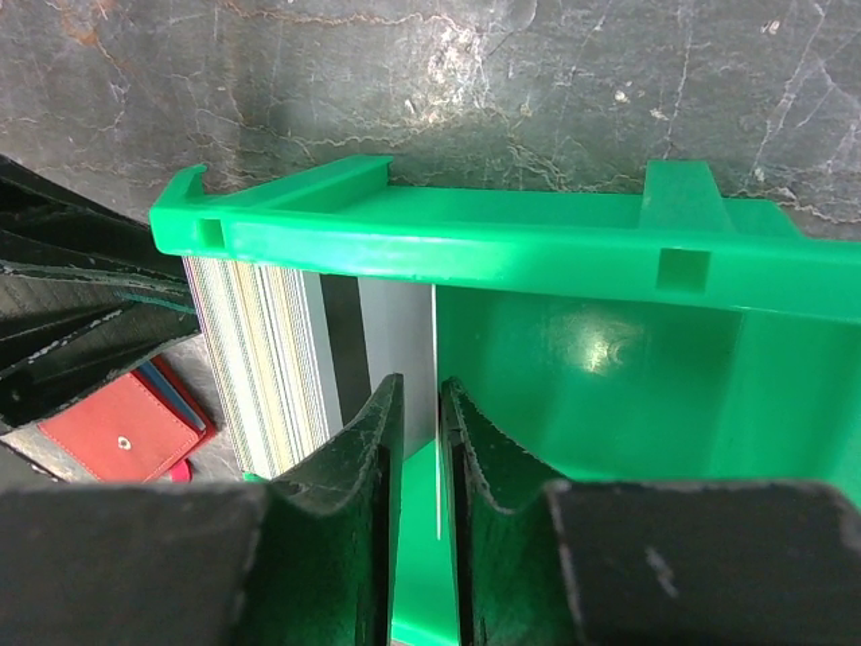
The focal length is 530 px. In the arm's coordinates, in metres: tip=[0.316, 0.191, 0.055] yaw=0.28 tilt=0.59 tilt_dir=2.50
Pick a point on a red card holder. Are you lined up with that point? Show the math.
Red card holder: pixel (127, 436)
Where the gripper would land: (458, 337)
Offset right in the picture ≈ -0.180 m
Offset up in the picture ≈ -0.088 m
Picture right, in the arm's axes = (cos(yaw), sin(yaw)) = (cos(0.28), sin(0.28)) = (0.961, 0.276)
Picture up, in the arm's axes = (-sin(yaw), cos(yaw)) = (-0.276, 0.961)
Move = offset right × picture right + offset up × picture up = -0.180 × (0.961, 0.276) + (-0.088) × (-0.276, 0.961) = (-0.149, -0.134) m
Goal = tip + move = (0.316, 0.191) + (-0.149, -0.134) = (0.167, 0.057) m
Length of the move = √((-0.149)² + (-0.134)²) = 0.200 m
Lined up (within 0.02 m)? 0.200 ≥ 0.02, so no
